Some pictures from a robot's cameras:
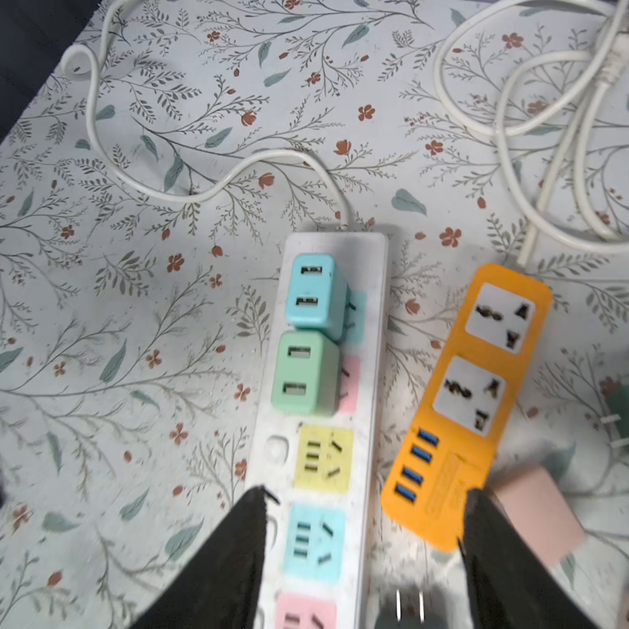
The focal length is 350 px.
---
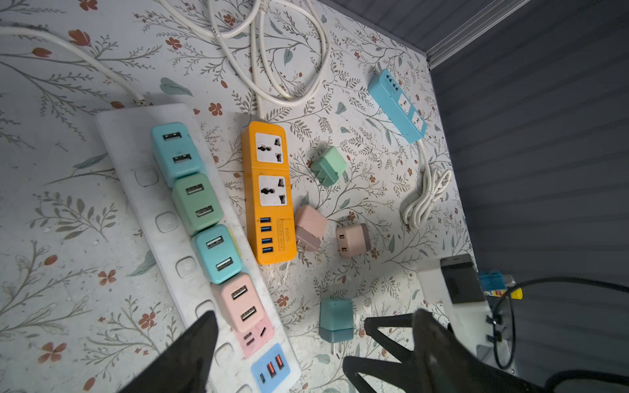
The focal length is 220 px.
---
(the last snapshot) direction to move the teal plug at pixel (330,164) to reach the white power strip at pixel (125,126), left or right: left
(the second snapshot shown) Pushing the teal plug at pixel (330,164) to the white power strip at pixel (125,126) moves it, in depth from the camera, closer
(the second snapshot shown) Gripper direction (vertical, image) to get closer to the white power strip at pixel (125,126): up.
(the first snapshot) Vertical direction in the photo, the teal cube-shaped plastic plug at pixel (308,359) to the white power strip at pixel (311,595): down.
